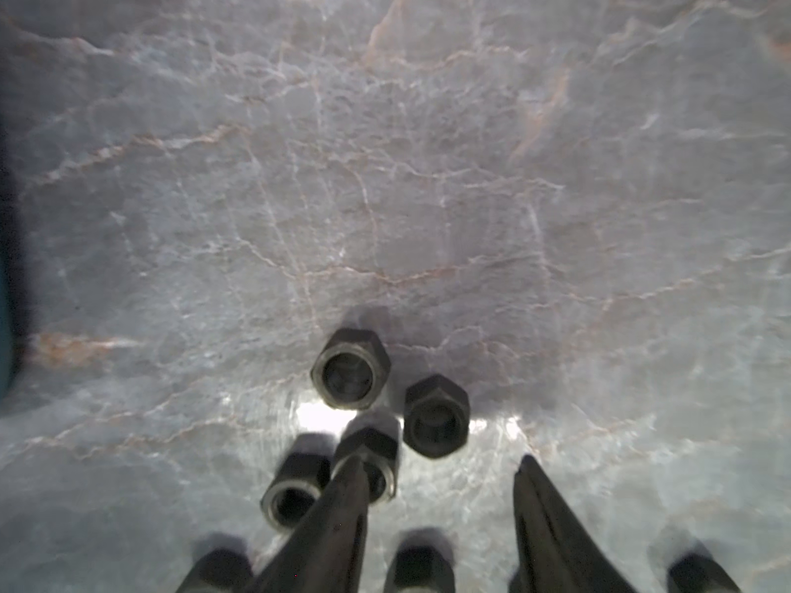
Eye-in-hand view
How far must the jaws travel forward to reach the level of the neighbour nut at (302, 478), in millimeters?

7 mm.

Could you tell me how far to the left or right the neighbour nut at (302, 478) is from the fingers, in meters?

Left: 0.043 m.

